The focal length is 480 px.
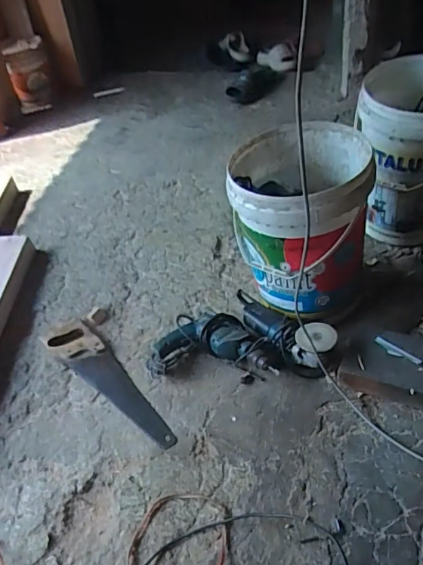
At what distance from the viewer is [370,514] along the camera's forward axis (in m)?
0.828

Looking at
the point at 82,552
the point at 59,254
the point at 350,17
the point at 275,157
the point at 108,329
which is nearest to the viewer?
the point at 82,552

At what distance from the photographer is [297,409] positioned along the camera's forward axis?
40.55 inches

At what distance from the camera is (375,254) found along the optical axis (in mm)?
1382

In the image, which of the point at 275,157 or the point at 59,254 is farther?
the point at 59,254

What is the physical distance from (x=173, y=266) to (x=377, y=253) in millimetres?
590

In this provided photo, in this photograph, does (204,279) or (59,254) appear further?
(59,254)

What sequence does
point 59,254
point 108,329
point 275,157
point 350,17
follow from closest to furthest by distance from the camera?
point 275,157, point 108,329, point 59,254, point 350,17

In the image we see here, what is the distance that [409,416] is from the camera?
982 mm

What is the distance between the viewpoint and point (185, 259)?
1500 mm

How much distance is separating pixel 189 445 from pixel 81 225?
3.035 ft

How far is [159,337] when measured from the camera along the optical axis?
1.278 meters

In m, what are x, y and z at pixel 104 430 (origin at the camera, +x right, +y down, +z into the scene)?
(-0.243, 0.348, 1.105)

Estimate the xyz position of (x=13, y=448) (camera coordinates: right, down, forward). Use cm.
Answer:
(-45.1, 39.0, 111.7)

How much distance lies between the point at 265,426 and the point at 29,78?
1842mm

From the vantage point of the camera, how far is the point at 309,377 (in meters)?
1.096

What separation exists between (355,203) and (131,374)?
64.9cm

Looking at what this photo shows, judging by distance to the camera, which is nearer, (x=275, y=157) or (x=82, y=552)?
(x=82, y=552)

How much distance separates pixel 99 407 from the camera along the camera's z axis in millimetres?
1159

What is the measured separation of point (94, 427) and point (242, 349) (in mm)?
391

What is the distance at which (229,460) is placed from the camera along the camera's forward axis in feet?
3.185

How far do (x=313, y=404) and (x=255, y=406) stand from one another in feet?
0.436

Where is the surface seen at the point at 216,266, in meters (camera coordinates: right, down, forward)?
(0.025, -0.028, 1.463)
